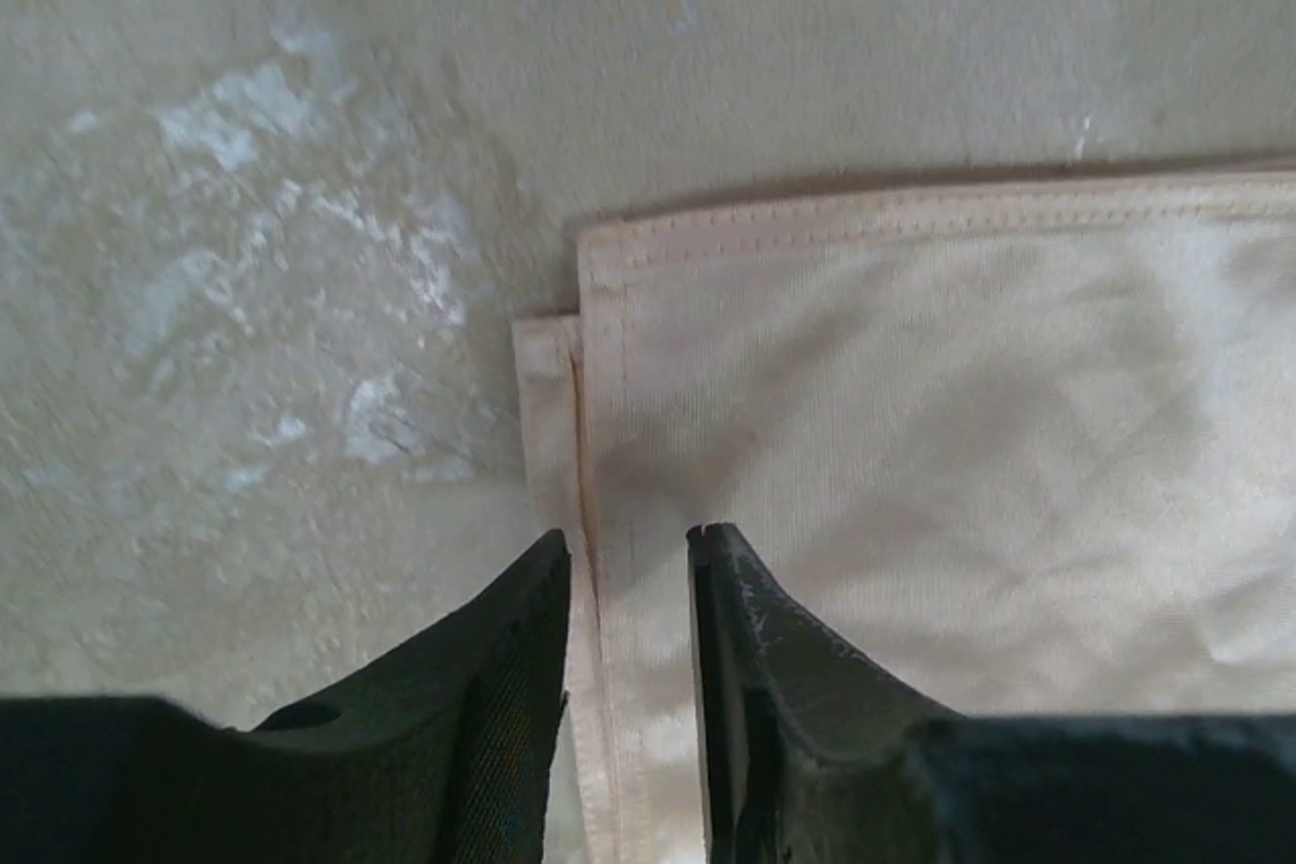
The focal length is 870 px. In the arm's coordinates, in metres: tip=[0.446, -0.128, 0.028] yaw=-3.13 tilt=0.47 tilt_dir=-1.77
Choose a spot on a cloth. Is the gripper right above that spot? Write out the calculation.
Cloth: pixel (1144, 400)
Spot straight below the gripper: (638, 507)
Offset right in the picture: about 0.097 m
Offset up in the picture: about 0.017 m
Picture right, in the arm's axes = (cos(yaw), sin(yaw)) = (cos(-3.13), sin(-3.13)) = (-1.000, -0.012)
Picture up, in the arm's axes = (-sin(yaw), cos(yaw)) = (0.012, -1.000)
Move = offset right * picture right + offset up * picture up = 0.097 * (-1.000, -0.012) + 0.017 * (0.012, -1.000) = (-0.097, -0.018) m
Goal = tip + move = (0.446, -0.128) + (-0.097, -0.018) = (0.349, -0.146) m
Distance to move = sqrt((-0.097)^2 + (-0.018)^2) = 0.099 m
Lined up (within 0.02 m)? 0.099 >= 0.02, so no
